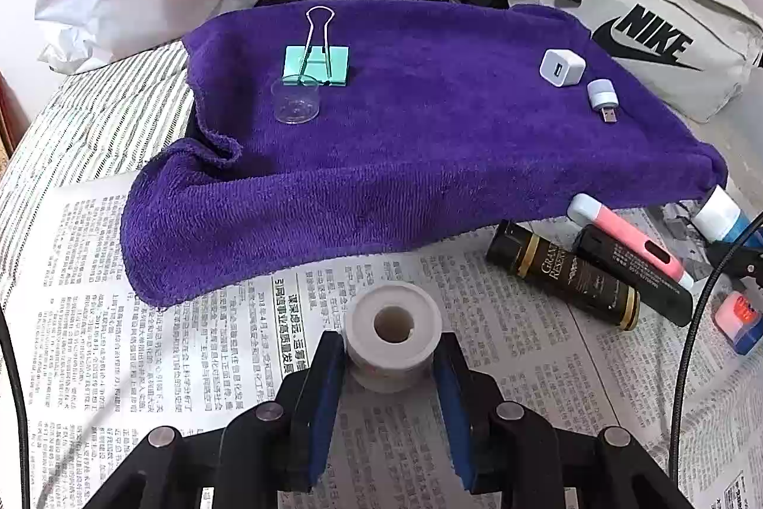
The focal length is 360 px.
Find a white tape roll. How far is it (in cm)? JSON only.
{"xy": [395, 321], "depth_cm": 11.3}
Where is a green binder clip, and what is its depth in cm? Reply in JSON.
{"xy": [303, 60], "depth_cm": 20.4}
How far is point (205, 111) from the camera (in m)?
0.146
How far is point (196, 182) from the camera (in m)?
0.117
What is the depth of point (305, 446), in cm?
6.9
